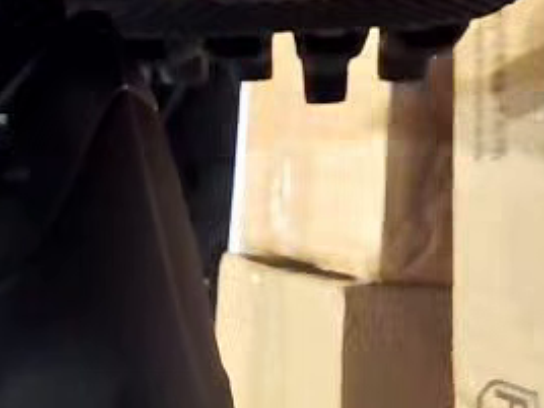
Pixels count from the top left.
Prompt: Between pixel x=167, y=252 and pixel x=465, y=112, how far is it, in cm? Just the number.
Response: 20.0

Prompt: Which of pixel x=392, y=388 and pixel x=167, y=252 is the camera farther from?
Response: pixel x=392, y=388

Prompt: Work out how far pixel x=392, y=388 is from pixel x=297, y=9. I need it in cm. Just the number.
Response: 25.7

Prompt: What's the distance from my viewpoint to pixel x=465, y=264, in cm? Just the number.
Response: 24.5

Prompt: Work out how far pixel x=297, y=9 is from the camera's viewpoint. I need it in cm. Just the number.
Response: 7.8

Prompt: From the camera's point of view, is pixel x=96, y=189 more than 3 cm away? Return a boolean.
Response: true

